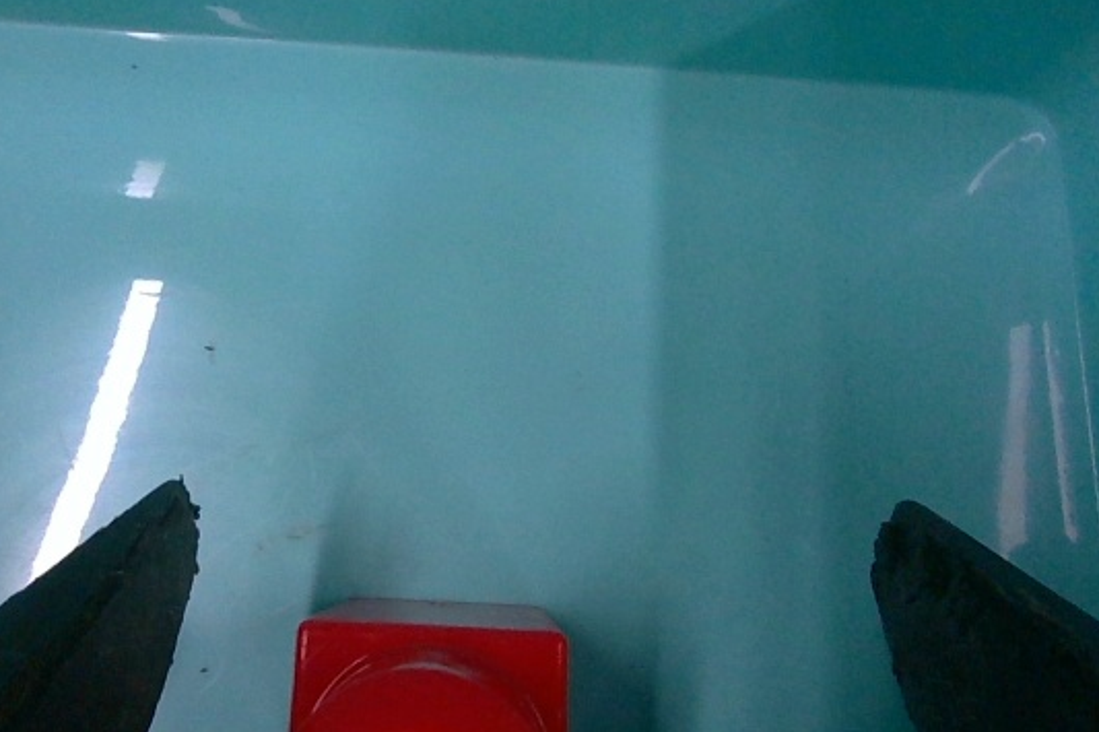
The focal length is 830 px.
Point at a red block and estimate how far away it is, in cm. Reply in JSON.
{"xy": [429, 697], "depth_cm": 7.6}
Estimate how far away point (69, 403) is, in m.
0.138
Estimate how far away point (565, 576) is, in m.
0.129
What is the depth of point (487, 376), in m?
0.137
